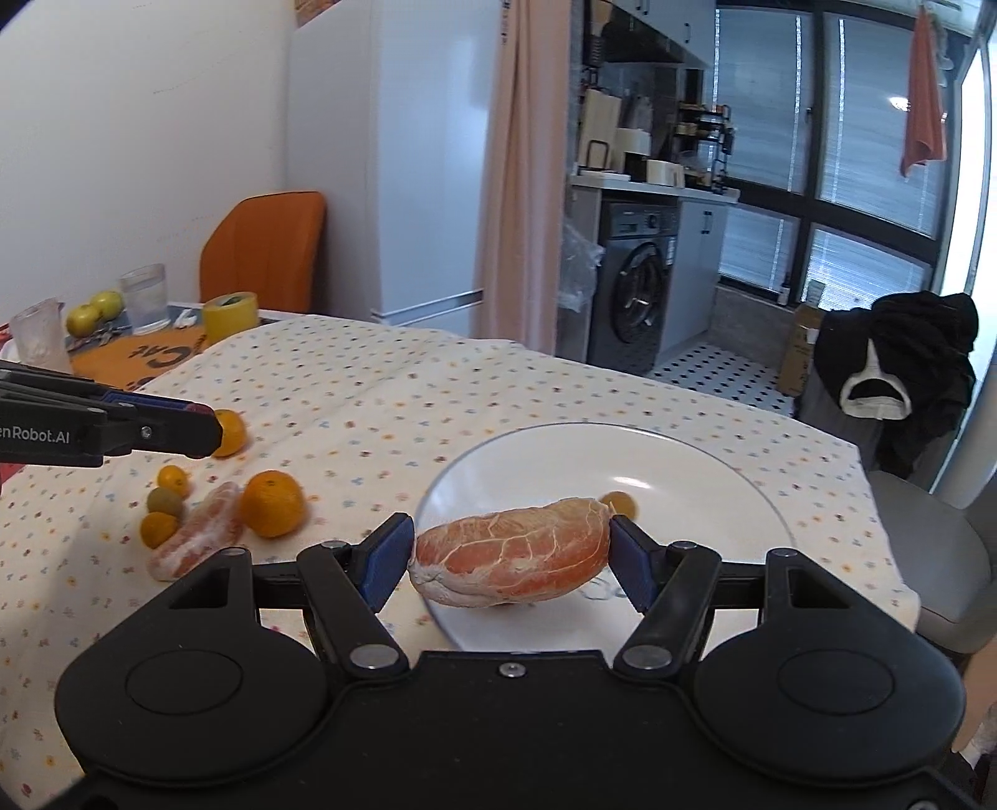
> Order the mandarin and the yellow tape roll by distance to the camera: which is closest?
Closer: the mandarin
> Estimate the true distance between the orange chair at column 268, row 250 and the mandarin at column 273, row 503.
~107.1 centimetres
> Do you think the peeled pink citrus segment or the white plate is closer to the camera?
The peeled pink citrus segment, by the look of it.
> What size is the peeled pink citrus segment along its longest edge?
Estimated 5.8 centimetres.
